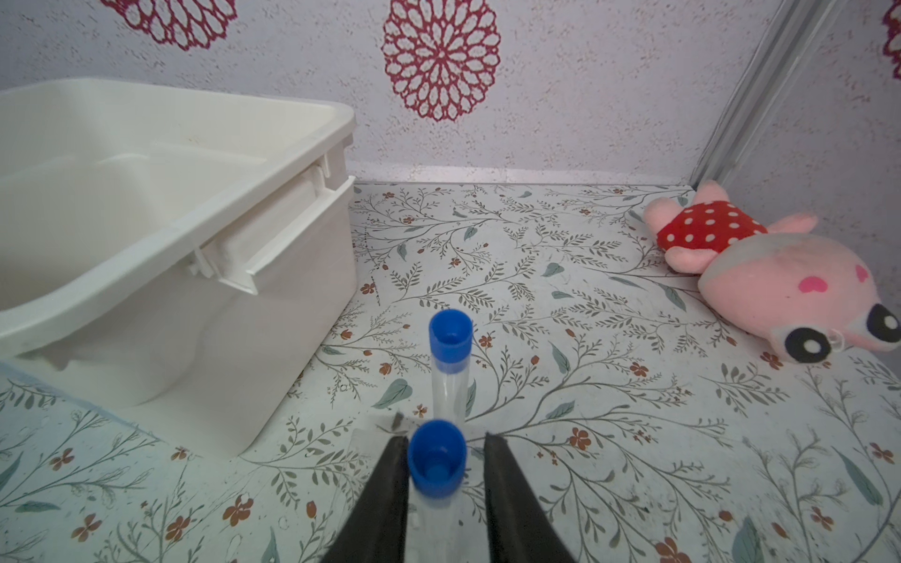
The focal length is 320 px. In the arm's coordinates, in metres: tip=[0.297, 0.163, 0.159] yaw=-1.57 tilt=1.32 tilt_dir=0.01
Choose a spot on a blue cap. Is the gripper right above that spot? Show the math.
Blue cap: at (437, 460)
Where the gripper would land: (443, 453)
Error right in the image ≈ -0.001 m
Error up in the image ≈ -0.006 m
Image right, in the arm's axes = (cos(yaw), sin(yaw)) = (cos(-1.57), sin(-1.57)) = (0.001, -1.000)
Image up, in the arm's axes = (-sin(yaw), cos(yaw)) = (1.000, 0.001)
Move = error right × image right + error up × image up = -0.001 × (0.001, -1.000) + (-0.006) × (1.000, 0.001) = (-0.006, 0.001) m
New position = tip + move = (0.297, 0.163) + (-0.006, 0.001) = (0.291, 0.164) m
Distance to move = √((-0.006)² + 0.001²) = 0.006 m
Lined up (within 0.02 m)? 0.006 < 0.02, so yes
